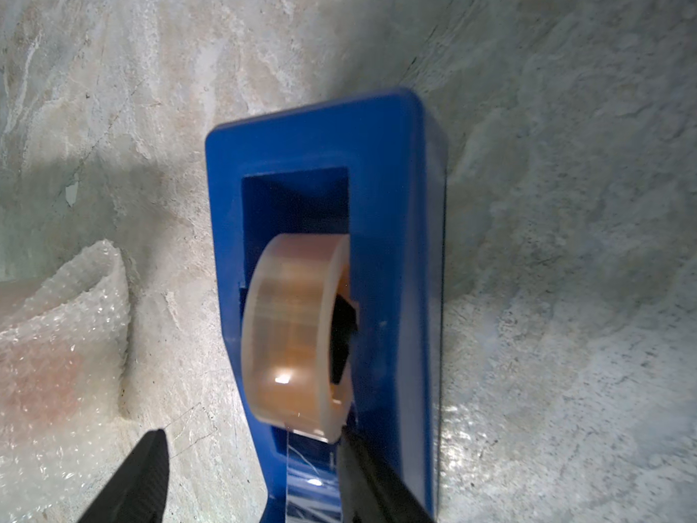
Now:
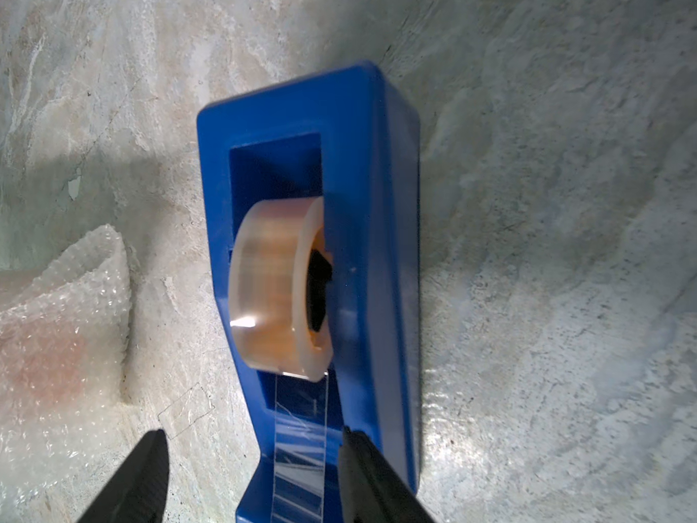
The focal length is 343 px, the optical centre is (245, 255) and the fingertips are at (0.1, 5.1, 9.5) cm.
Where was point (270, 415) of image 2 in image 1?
[281, 460]
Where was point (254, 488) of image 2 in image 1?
out of view
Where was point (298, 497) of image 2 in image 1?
out of view
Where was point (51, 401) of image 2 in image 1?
[45, 423]
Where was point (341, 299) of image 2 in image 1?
[368, 351]
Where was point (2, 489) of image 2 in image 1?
out of view
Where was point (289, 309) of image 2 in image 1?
[310, 364]
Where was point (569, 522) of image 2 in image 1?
out of view
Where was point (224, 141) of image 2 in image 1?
[237, 168]
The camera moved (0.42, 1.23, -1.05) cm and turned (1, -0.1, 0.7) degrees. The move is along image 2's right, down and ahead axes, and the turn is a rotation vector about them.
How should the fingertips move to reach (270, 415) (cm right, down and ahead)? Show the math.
Match in image 1: (281, 460)
Lens distortion: small
Without the rotation = (281, 460) rotated by (-1, 0.1, -0.7) degrees = (285, 468)
Disparity in y = 468 - 415 = 53 px
Pixels from centre = 468 - 255 = 213 px
Depth = (focal length * move down - pixels from centre * move ahead) / disparity = (343 * 1.23 - 213 * (-1.05)) / 53 = (421.89 - (-223.65)) / 53 = 645.54 / 53 = 12.2 cm
Right of the camera ~ 0.9 cm
Down from the camera ~ 5.3 cm
From the fingertips = (right, down, depth) - fingertips = (0.9, 5.3, 12.2) - (0.1, 5.1, 9.5) = (0.8, 0.2, 2.7) cm
Between the fingers? no
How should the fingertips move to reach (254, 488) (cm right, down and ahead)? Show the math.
Match in image 1: out of view, so can't triangulate
Depth by eye ~ 12.2 cm
Right of the camera ~ 0.3 cm
Down from the camera ~ 7.8 cm
From the fingertips = (right, down, depth) - fingertips = (0.3, 7.8, 12.2) - (0.1, 5.1, 9.5) = (0.2, 2.7, 2.7) cm
Between the fingers? no
